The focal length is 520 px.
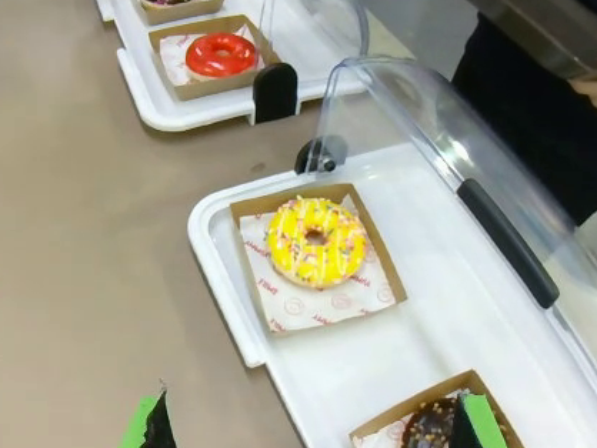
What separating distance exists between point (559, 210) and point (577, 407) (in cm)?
21.1

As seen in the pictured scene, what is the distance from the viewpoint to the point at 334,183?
53.8 centimetres

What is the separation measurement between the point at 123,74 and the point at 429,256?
45.2 centimetres

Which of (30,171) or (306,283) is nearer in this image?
(306,283)

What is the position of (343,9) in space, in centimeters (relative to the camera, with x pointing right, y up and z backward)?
(5.5, 26.6, -59.9)

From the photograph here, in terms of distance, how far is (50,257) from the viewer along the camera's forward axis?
18.57 inches

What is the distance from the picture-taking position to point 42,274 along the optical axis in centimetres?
45.9

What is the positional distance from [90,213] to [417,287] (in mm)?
340

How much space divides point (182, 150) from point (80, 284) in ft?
0.642

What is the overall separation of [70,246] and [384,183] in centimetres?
33.9

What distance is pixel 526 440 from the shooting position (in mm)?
405

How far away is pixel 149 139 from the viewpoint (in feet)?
1.896

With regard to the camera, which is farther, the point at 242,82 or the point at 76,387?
the point at 242,82

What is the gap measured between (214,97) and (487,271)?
1.222 feet

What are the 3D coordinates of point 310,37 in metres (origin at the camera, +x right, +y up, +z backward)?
(0.018, 0.274, -0.726)

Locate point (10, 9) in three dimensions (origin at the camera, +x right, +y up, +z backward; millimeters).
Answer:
(-491, 379, -742)

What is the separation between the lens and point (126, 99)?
24.25 inches

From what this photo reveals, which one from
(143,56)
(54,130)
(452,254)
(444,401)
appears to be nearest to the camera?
(444,401)

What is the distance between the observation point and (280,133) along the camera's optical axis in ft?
1.984

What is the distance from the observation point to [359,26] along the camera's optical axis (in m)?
0.596

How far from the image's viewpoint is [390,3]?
2.631 metres

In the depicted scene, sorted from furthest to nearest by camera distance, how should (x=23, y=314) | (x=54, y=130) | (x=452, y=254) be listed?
(x=54, y=130), (x=452, y=254), (x=23, y=314)
